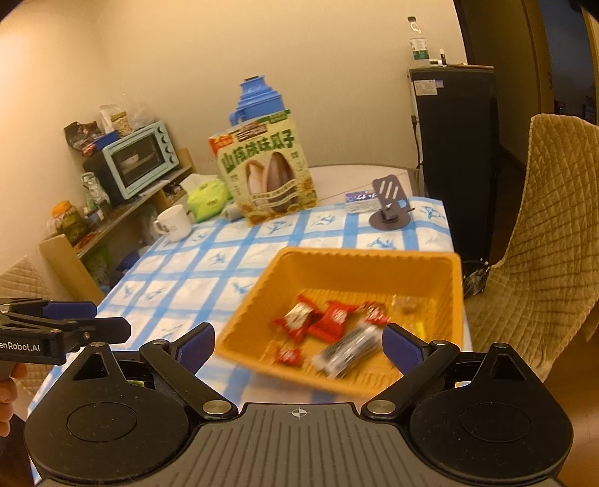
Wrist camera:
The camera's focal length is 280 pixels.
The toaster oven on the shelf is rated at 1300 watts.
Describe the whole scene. A black gripper with two open jaws is in front of a table covered with a blue-and-white checked cloth, where an orange bin holds red packets and a few other wrapped items. Behind the bin are a large printed food bag, a white mug and a dark slotted stand. A toaster oven sits on a wooden shelf at the left, and a tall dark cabinet with a bottle on top and a chair with a quilted cover are at the right.
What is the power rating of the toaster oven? The toaster oven is rated at 1300 watts.
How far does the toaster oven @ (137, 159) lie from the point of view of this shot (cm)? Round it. 124 cm
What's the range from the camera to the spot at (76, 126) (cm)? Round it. 105 cm
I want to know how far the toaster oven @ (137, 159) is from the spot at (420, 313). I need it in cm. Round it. 148 cm
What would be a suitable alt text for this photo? A black robotic gripper faces an orange bin of wrapped items on a blue-and-white checked tablecloth.
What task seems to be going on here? The gripper seems to be about to pick up or sort the small packaged items in the orange bin.
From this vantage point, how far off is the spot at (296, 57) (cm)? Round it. 101 cm
